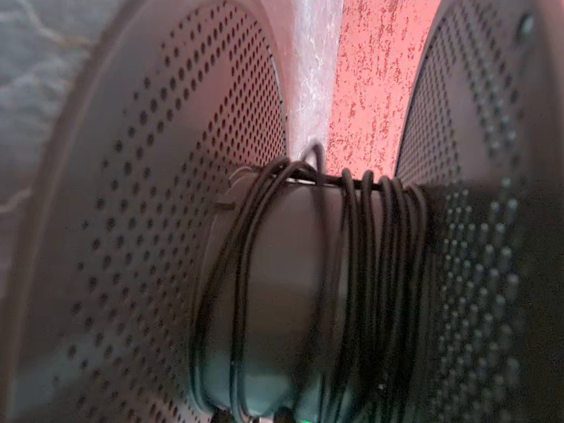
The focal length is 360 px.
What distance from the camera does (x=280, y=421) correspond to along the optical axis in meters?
0.09

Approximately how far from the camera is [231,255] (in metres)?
0.10

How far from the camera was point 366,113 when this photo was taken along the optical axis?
0.54 meters

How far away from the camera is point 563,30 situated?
0.05 meters

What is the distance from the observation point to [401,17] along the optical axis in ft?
1.73

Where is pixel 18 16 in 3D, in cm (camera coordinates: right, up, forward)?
(-3.4, 2.3, 4.4)

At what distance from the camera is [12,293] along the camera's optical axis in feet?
0.15

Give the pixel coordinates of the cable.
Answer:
(371, 294)

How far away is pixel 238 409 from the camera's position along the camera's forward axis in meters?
0.10

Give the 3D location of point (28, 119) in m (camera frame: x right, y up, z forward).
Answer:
(-0.035, 0.012, 0.047)

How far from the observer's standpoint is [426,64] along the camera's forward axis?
10.9 centimetres
